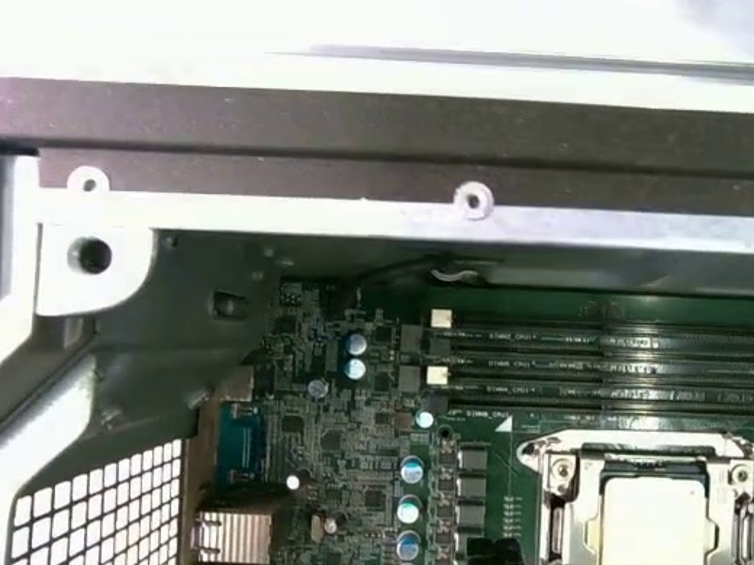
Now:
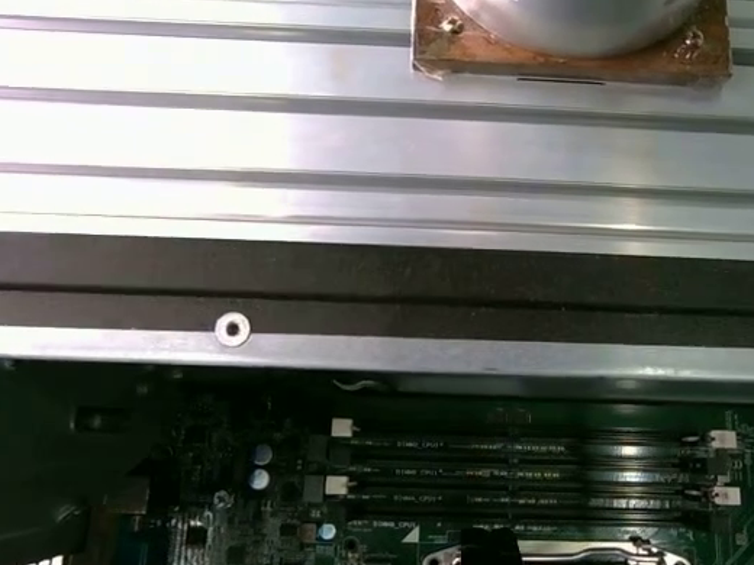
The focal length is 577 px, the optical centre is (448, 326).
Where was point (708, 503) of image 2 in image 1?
out of view
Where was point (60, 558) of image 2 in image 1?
[178, 442]
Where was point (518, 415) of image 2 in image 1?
[613, 308]
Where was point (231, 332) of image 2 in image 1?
[471, 204]
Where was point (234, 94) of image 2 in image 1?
out of view
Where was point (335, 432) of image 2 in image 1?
[435, 322]
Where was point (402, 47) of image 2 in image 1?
out of view
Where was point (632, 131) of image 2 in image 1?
out of view
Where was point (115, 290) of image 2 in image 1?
[340, 155]
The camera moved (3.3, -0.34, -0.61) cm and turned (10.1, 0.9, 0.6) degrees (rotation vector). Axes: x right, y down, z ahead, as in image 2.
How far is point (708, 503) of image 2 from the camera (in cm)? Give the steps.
In image 1: out of view, so can't triangulate
Depth ~ 21.4 cm
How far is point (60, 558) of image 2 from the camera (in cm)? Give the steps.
In image 1: (178, 442)
Lens distortion: small
Without the rotation = (178, 442) rotated by (-10.1, -0.9, -0.6) degrees = (154, 557)
Shift in x = 154 - 60 = 94 px
Pixels from centre = 154 - 448 = -294 px
Depth = (focal length * move right - pixels from centre * move ahead) / shift = (577 * 3.3 - (-294) * (-0.61)) / 94 = (1904.1 - 179.34) / 94 = 1724.76 / 94 = 18.3 cm
